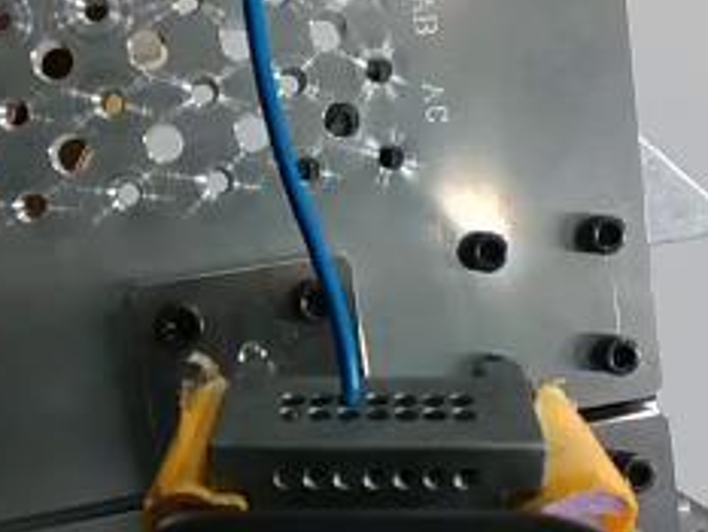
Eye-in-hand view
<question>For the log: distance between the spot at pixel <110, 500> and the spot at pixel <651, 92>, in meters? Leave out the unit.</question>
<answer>0.169</answer>
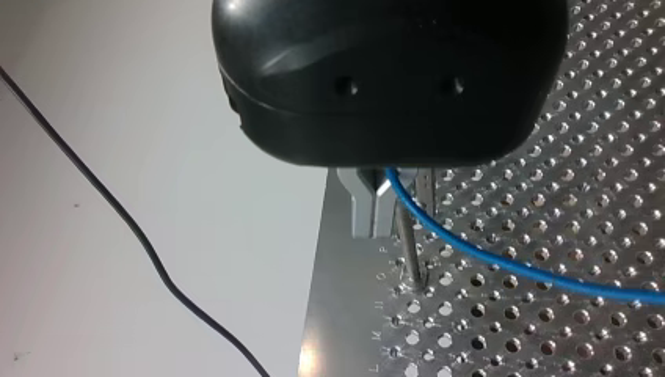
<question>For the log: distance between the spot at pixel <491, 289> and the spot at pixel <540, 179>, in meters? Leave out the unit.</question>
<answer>0.089</answer>
